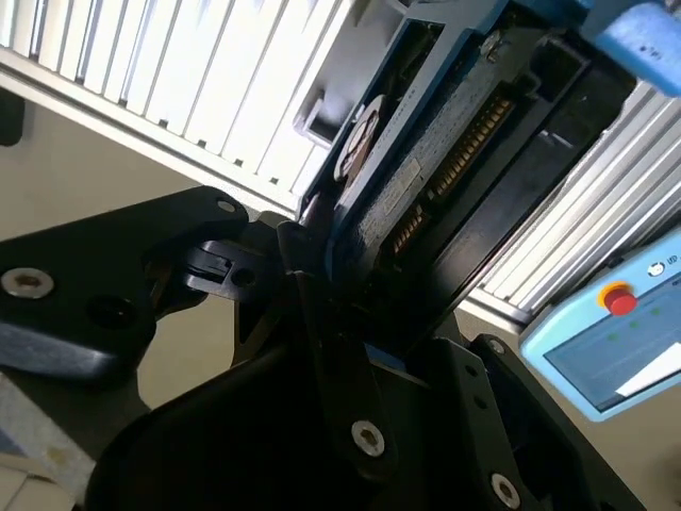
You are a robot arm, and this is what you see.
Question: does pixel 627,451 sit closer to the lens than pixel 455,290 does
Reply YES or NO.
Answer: NO

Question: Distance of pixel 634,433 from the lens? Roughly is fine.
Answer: 199 cm

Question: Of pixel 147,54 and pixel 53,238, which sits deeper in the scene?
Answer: Pixel 147,54

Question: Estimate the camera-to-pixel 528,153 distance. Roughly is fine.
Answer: 9 cm

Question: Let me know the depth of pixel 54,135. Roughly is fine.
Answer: 124 cm

